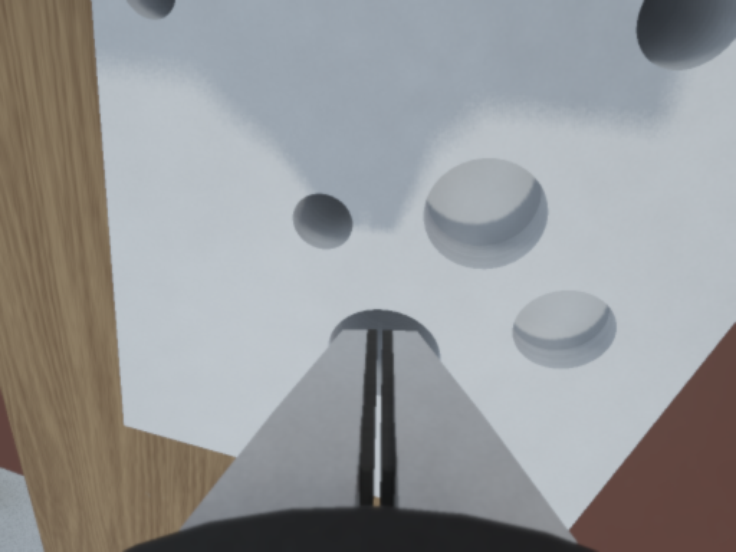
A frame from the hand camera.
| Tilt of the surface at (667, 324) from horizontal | 0° |
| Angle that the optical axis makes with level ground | 57° |
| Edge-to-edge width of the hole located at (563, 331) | 2 cm |
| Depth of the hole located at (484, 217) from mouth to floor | 1 cm |
